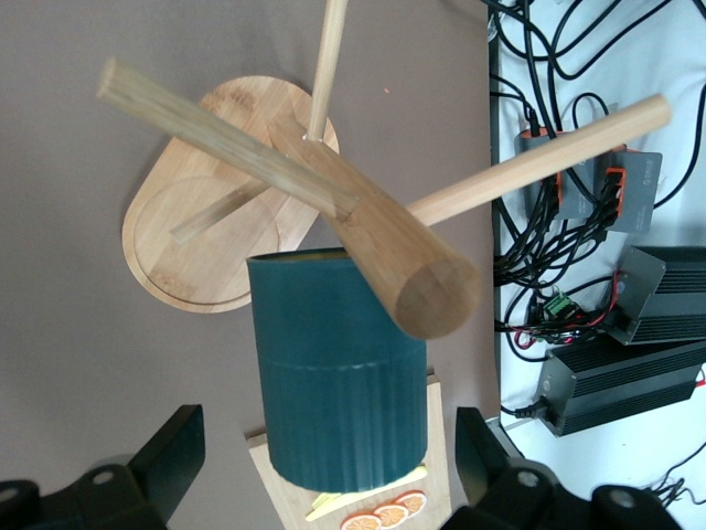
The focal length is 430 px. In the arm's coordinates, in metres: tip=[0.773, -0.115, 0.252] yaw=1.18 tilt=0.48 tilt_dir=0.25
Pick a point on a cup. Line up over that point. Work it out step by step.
Cup: at (337, 374)
Spot straight below the gripper: (328, 428)
Error right in the image ≈ 0.005 m
Error up in the image ≈ 0.022 m
Image right, in the arm's axes = (cos(yaw), sin(yaw)) = (cos(1.18), sin(1.18)) = (0.381, 0.925)
Image up, in the arm's axes = (-sin(yaw), cos(yaw)) = (-0.925, 0.381)
Move = error right × image right + error up × image up = 0.005 × (0.381, 0.925) + 0.022 × (-0.925, 0.381) = (-0.018, 0.013) m
New position = tip + move = (0.773, -0.115) + (-0.018, 0.013) = (0.755, -0.102) m
Length of the move = √((-0.018)² + 0.013²) = 0.022 m
Lined up to begin with (within 0.02 m)? 0.022 ≥ 0.02, so no
